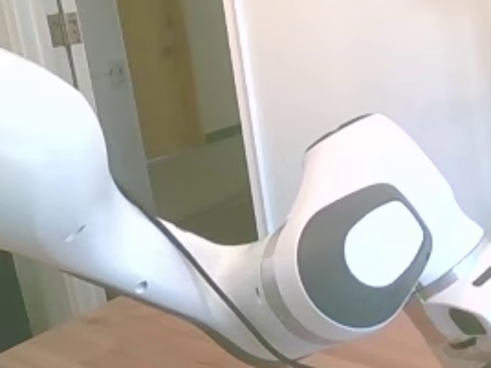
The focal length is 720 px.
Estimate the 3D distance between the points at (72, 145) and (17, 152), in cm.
3.2
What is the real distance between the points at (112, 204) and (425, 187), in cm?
22.2
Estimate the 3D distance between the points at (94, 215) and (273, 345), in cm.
16.1
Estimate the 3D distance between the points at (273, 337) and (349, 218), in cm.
10.9
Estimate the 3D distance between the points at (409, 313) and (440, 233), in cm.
7.1
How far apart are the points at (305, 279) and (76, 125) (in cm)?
16.6
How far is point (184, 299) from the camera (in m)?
0.525
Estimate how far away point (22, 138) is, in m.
0.375
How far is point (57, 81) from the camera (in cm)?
40.8
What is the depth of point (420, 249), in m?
0.478
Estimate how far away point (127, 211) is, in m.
0.508
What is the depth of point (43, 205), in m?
0.390
